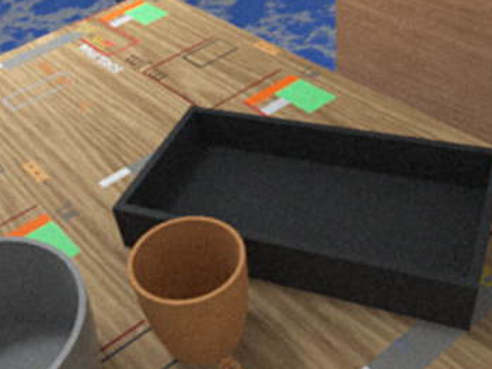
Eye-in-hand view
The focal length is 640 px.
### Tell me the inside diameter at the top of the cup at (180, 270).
6 cm

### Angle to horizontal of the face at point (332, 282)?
90°

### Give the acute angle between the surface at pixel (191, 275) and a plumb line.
9°

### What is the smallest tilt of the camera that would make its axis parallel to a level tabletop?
40°

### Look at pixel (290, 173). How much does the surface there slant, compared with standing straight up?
90°

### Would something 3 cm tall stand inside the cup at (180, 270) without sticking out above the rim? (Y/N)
Y

